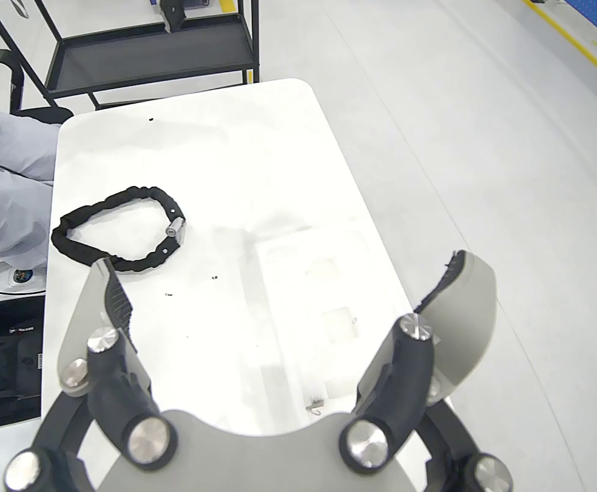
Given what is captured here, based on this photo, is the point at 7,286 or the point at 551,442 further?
the point at 551,442

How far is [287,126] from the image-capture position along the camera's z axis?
0.64 metres

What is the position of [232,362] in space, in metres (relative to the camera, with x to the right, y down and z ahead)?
(-0.103, 0.180, 0.437)

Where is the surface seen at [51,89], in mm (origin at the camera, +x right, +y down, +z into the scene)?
(-820, -521, 845)

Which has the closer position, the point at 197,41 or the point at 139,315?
the point at 139,315

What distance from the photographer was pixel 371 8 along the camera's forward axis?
194.4cm

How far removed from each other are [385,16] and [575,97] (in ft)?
4.23

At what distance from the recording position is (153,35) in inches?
40.53

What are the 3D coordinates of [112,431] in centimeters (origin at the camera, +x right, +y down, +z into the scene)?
(-4.2, 4.2, 5.9)

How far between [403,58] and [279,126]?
5.035 feet

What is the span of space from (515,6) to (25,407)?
361.7 centimetres

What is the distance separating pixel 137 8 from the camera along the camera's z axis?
1770 millimetres

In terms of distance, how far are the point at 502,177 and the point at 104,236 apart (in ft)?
5.42

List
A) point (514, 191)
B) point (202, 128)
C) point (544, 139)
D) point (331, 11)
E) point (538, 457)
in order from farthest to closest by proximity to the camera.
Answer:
point (331, 11)
point (544, 139)
point (514, 191)
point (538, 457)
point (202, 128)

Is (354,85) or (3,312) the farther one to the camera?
(354,85)

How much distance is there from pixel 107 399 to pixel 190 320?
16.56 inches

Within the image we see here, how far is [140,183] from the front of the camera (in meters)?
0.55

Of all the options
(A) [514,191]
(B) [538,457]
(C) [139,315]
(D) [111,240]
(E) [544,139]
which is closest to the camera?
(C) [139,315]

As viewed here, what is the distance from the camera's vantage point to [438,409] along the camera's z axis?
0.09 meters

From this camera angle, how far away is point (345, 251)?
49.8cm

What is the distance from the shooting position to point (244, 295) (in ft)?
1.58

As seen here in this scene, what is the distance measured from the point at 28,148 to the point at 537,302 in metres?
1.77

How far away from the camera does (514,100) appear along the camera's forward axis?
1.67 metres
